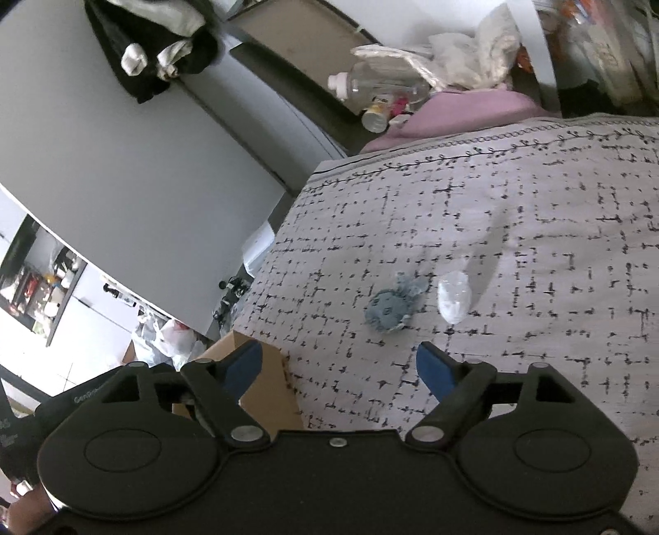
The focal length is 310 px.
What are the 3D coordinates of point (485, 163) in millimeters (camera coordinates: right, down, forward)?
(198, -145, 365)

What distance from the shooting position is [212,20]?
2.603ft

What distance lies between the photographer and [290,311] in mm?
461

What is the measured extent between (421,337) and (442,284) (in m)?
0.07

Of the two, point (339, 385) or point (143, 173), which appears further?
point (143, 173)

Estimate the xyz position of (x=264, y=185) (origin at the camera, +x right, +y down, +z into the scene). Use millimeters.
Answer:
(-401, -463, 1598)

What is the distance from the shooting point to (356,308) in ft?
1.26

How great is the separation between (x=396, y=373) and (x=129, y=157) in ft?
4.46

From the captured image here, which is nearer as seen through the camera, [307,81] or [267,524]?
[267,524]

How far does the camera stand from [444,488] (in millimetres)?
40

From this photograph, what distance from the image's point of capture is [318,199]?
1.857 feet

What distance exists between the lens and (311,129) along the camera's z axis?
3.996ft

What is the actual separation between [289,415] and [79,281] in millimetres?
2373

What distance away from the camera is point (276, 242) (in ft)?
1.90

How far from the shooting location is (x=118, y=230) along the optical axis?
1.05 metres

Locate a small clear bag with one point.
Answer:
(453, 296)

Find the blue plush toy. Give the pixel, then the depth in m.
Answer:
[389, 307], 0.331 m

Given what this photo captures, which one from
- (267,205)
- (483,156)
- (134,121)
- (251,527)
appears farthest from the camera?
(267,205)

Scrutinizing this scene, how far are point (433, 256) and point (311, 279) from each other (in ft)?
0.63
